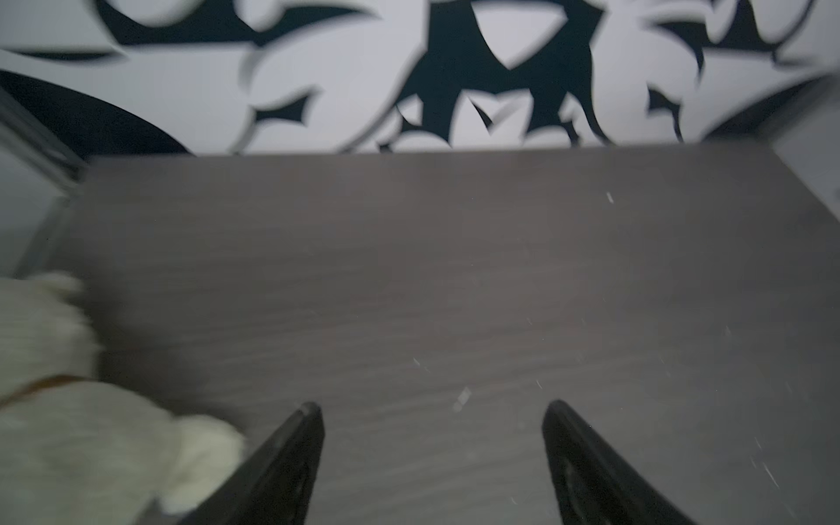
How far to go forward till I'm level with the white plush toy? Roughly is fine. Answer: Roughly 52 mm.
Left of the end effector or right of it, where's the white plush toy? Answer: Left.
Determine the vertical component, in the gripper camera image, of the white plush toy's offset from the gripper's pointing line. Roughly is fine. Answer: Down 105 mm.
